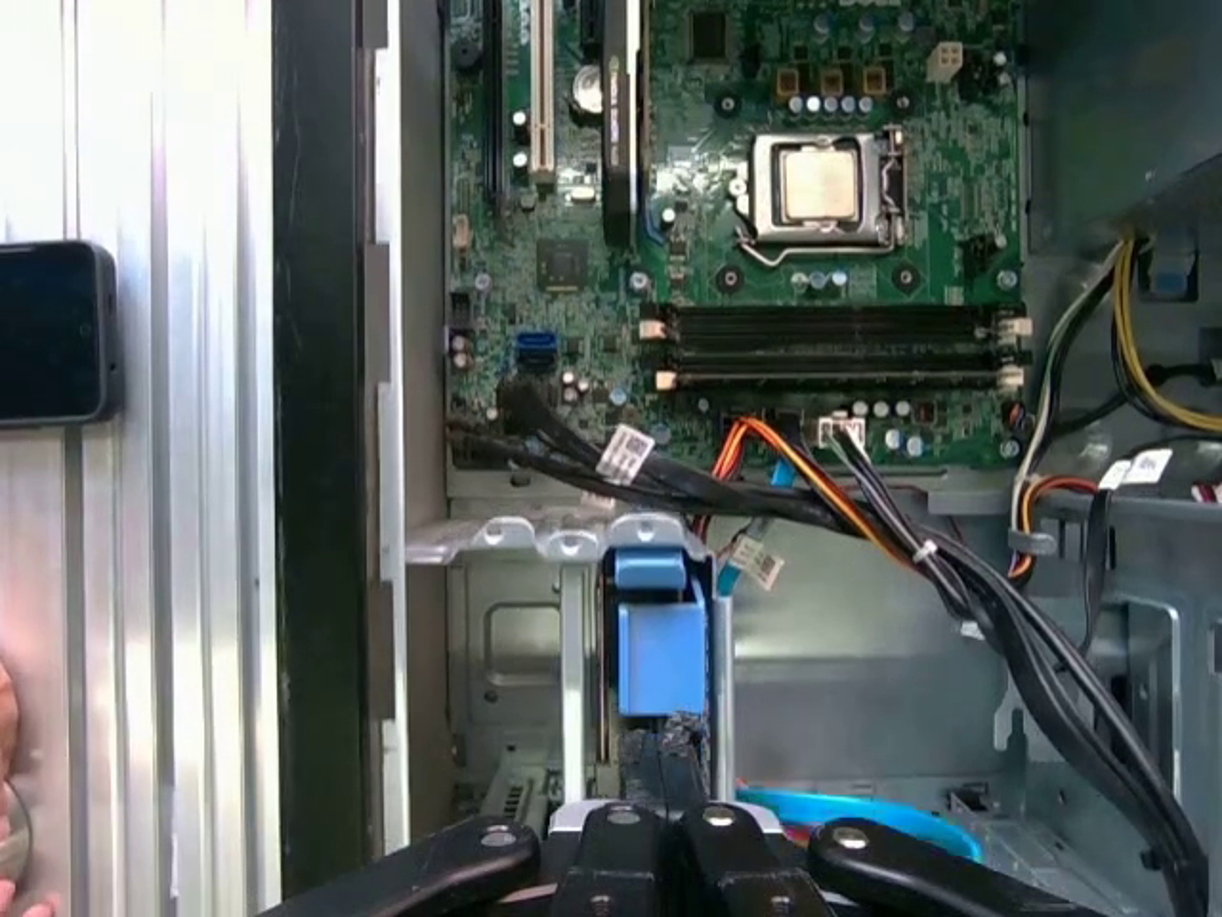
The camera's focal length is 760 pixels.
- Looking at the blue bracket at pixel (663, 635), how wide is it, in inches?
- Close to 0.8 inches.
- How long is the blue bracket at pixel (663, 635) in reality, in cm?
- Roughly 4.0 centimetres.
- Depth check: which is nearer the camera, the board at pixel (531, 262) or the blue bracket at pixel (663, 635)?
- Looks like the blue bracket.
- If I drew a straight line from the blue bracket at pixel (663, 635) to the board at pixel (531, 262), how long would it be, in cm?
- About 19.3 centimetres.
